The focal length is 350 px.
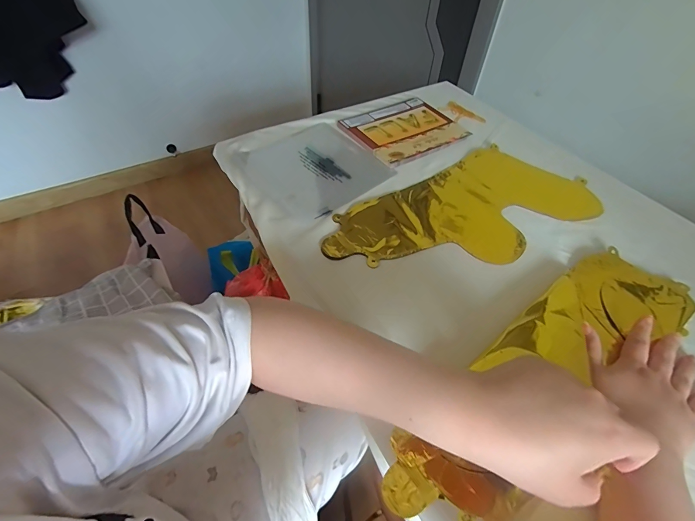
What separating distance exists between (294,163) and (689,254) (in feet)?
1.99

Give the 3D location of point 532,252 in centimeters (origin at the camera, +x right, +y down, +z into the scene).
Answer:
(25.8, -1.1, 48.7)

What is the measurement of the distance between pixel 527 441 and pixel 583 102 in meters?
0.90

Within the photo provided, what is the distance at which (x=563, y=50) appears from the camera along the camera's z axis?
0.82m

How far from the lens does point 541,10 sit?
2.674 feet

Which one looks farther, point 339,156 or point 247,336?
point 339,156

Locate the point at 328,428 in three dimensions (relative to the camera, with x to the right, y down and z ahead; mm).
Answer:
(-26, 237, 494)

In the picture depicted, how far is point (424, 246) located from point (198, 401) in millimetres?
334

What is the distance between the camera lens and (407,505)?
298 millimetres

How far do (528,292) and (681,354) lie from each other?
16.7cm

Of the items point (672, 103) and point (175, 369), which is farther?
point (672, 103)

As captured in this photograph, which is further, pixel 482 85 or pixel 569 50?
pixel 482 85

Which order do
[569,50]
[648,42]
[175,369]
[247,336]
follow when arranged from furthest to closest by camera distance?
[569,50], [648,42], [247,336], [175,369]

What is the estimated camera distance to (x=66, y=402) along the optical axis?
20.2cm

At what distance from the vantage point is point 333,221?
0.51 metres

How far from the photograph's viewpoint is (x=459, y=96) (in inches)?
31.77

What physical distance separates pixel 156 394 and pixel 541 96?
3.353 ft

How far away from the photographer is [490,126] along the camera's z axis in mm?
711

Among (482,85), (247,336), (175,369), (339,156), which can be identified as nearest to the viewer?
(175,369)

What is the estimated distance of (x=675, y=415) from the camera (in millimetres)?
318

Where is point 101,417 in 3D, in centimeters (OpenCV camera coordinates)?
(-15.2, 9.7, 21.6)

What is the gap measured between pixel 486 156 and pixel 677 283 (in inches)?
12.96

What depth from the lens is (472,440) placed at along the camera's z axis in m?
0.24
